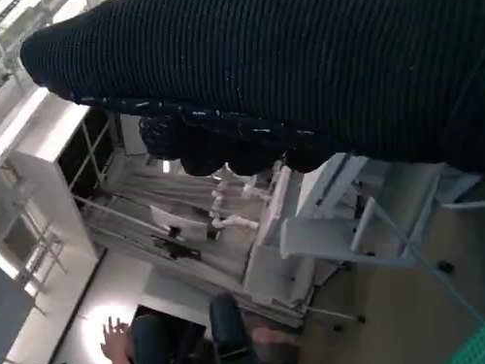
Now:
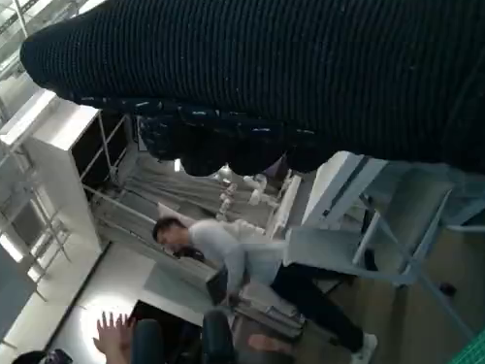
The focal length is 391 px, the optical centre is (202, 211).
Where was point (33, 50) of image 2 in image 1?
on the gripper
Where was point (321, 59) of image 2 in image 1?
on the gripper
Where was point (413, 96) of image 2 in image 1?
on the gripper
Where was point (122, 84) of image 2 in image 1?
on the gripper
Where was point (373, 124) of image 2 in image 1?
on the gripper
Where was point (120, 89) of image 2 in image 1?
on the gripper
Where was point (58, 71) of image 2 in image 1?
on the gripper
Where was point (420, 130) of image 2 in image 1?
on the gripper
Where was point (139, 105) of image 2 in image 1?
on the gripper
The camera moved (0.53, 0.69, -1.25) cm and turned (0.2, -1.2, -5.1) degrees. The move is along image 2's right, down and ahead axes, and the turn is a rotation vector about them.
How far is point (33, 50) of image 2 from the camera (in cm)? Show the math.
In image 1: it moves with the camera, so can't triangulate
Depth ≈ 9.1 cm
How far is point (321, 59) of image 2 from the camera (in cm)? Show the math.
In image 1: it moves with the camera, so can't triangulate
Depth ≈ 6.6 cm
